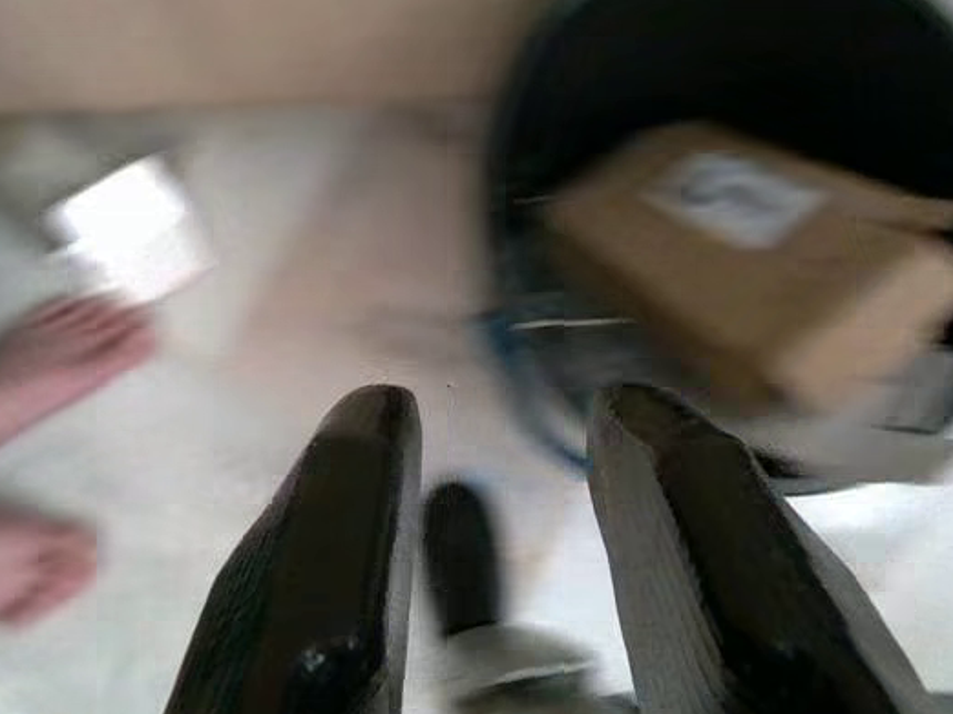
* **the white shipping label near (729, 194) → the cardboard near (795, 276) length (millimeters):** 87
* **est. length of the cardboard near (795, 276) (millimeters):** 256
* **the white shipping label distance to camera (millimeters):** 466
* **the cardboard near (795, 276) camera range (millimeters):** 403
